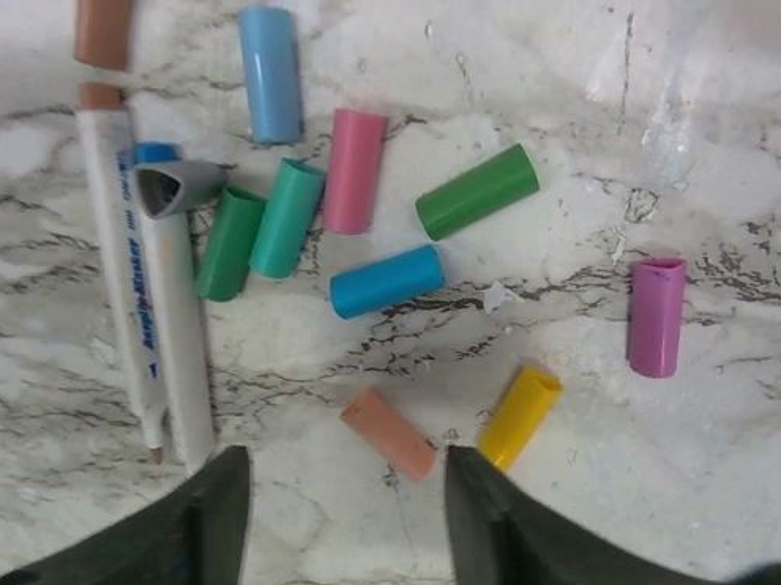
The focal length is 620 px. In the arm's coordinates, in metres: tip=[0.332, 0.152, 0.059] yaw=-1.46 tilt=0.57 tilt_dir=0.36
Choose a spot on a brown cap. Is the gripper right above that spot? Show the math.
Brown cap: at (106, 24)
Spot straight below the gripper: (371, 401)
Gap right in the image: about -0.066 m
Gap up in the image: about 0.100 m
Image right, in the arm's axes = (cos(yaw), sin(yaw)) = (cos(-1.46), sin(-1.46)) = (0.111, -0.994)
Image up, in the arm's axes = (-sin(yaw), cos(yaw)) = (0.994, 0.111)
Move = gap right * image right + gap up * image up = -0.066 * (0.111, -0.994) + 0.100 * (0.994, 0.111) = (0.092, 0.077) m
Target = tip + move = (0.332, 0.152) + (0.092, 0.077) = (0.424, 0.229) m
Length of the move = sqrt(0.092^2 + 0.077^2) = 0.120 m
Lined up (within 0.02 m)? 0.120 >= 0.02, so no
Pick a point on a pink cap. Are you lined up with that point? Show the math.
Pink cap: at (358, 133)
Spot straight below the gripper: (371, 401)
Gap right in the image: about -0.002 m
Gap up in the image: about 0.074 m
Image right, in the arm's axes = (cos(yaw), sin(yaw)) = (cos(-1.46), sin(-1.46)) = (0.111, -0.994)
Image up, in the arm's axes = (-sin(yaw), cos(yaw)) = (0.994, 0.111)
Move = gap right * image right + gap up * image up = -0.002 * (0.111, -0.994) + 0.074 * (0.994, 0.111) = (0.073, 0.010) m
Target = tip + move = (0.332, 0.152) + (0.073, 0.010) = (0.405, 0.162) m
Length of the move = sqrt(0.073^2 + 0.010^2) = 0.074 m
Lined up (within 0.02 m)? 0.074 >= 0.02, so no
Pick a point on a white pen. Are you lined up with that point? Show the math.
White pen: at (106, 126)
Spot straight below the gripper: (371, 401)
Gap right in the image: about -0.072 m
Gap up in the image: about 0.076 m
Image right, in the arm's axes = (cos(yaw), sin(yaw)) = (cos(-1.46), sin(-1.46)) = (0.111, -0.994)
Image up, in the arm's axes = (-sin(yaw), cos(yaw)) = (0.994, 0.111)
Move = gap right * image right + gap up * image up = -0.072 * (0.111, -0.994) + 0.076 * (0.994, 0.111) = (0.068, 0.080) m
Target = tip + move = (0.332, 0.152) + (0.068, 0.080) = (0.400, 0.232) m
Length of the move = sqrt(0.068^2 + 0.080^2) = 0.105 m
Lined up (within 0.02 m)? 0.105 >= 0.02, so no
